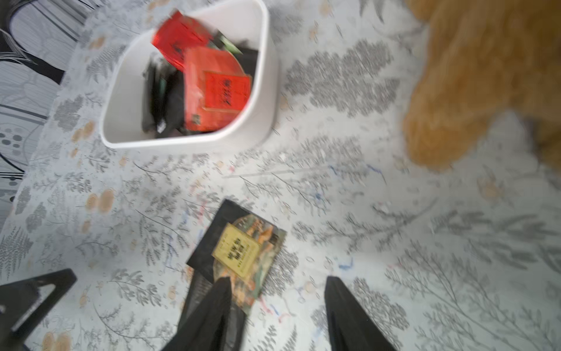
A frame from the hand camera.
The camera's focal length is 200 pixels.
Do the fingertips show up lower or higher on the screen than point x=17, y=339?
Higher

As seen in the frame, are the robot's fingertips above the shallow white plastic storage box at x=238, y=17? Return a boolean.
False

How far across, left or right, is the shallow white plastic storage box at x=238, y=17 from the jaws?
Left: 4.8 centimetres

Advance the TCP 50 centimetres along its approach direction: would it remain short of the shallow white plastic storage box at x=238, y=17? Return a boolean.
False

